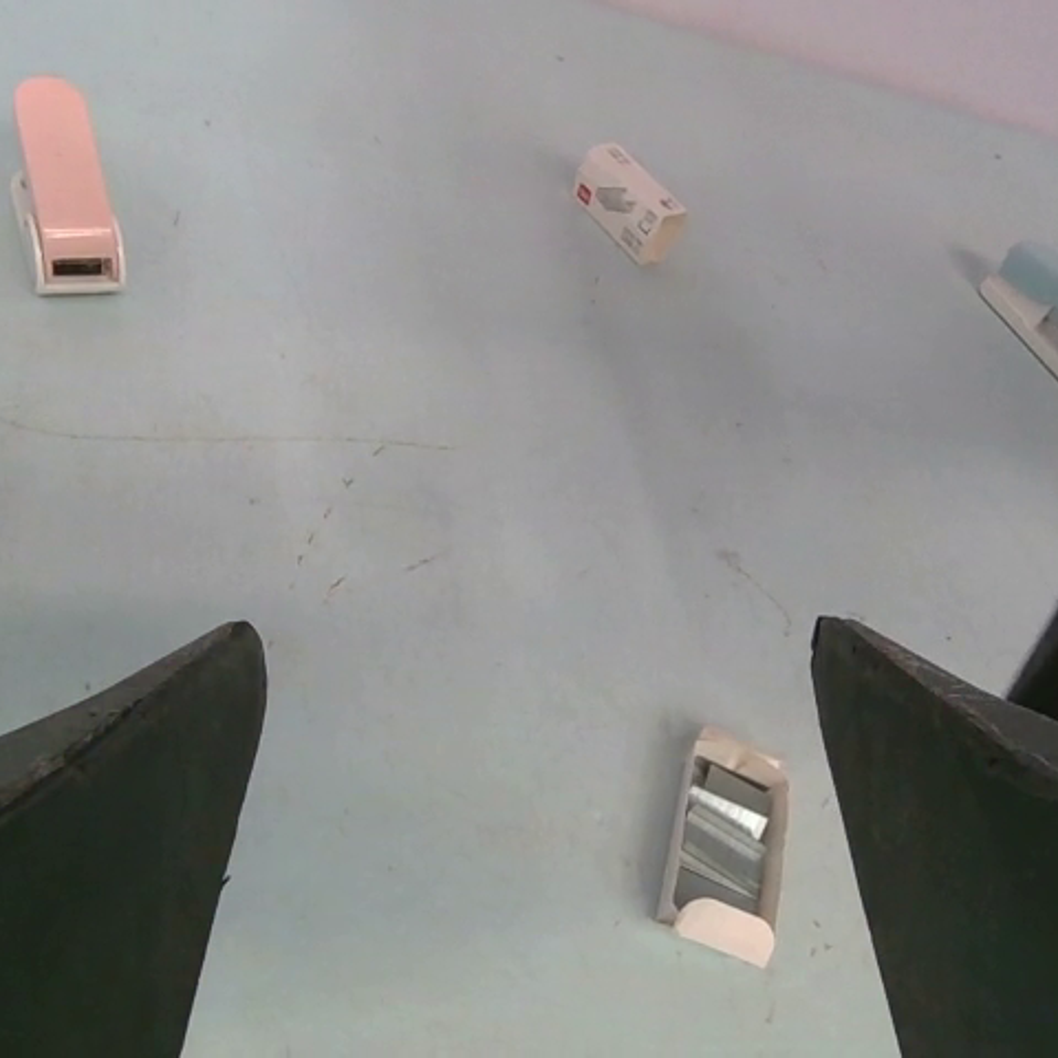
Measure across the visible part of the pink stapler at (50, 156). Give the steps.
Physical size ≈ 6.8 cm
Edge pixels: (30, 80), (86, 291)
Size in the image = sqrt((86 - 30)^2 + (291 - 80)^2) = 218 px
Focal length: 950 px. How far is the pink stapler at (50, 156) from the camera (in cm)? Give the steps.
Depth = focal length * physical size / size in the image = 950 * 6.8 / 218 = 29.6 cm
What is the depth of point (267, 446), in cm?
31.5
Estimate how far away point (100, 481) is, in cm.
28.6
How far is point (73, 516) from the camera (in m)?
0.276
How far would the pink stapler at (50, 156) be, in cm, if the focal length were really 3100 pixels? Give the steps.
Depth = focal length * physical size / size in the image = 3100 * 6.8 / 218 = 96.7 cm
